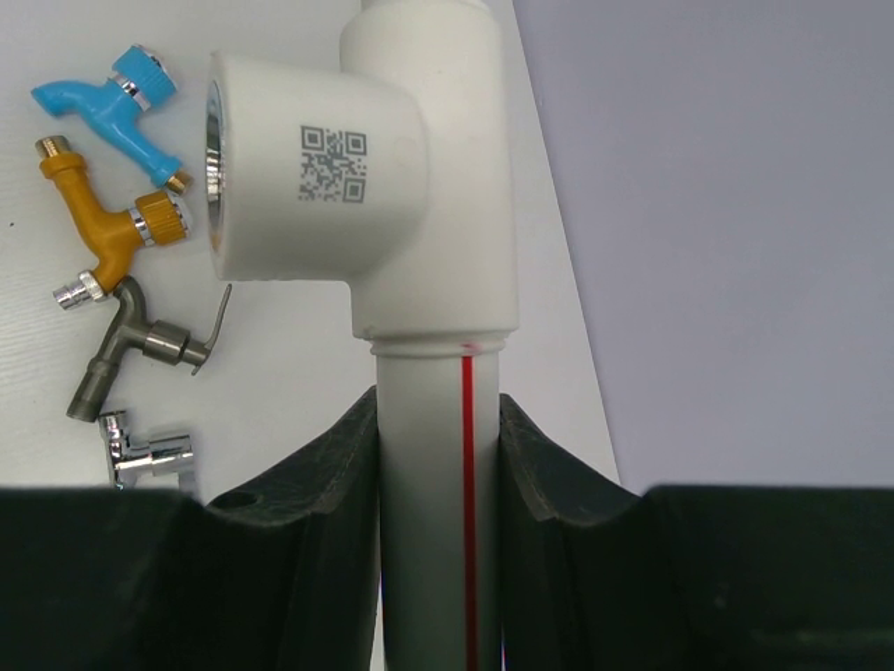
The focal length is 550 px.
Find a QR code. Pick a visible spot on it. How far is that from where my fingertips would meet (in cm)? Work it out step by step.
Where the fingertips would meet: pixel (438, 401), depth ~ 14.9 cm
QR code: pixel (333, 154), depth ~ 8.4 cm
Ahead = object depth - fingertip depth = 8.4 - 14.9 = -6.5 cm
Right of the fingertips ~ -1.5 cm
Down from the fingertips ~ -4.6 cm
Distance = sqrt(ahead**2 + right**2 + down**2) = sqrt((-6.5)**2 + (-1.5)**2 + (-4.6)**2) = 8.1 cm
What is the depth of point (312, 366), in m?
0.492
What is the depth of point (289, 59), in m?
0.481
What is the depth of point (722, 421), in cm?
58.1
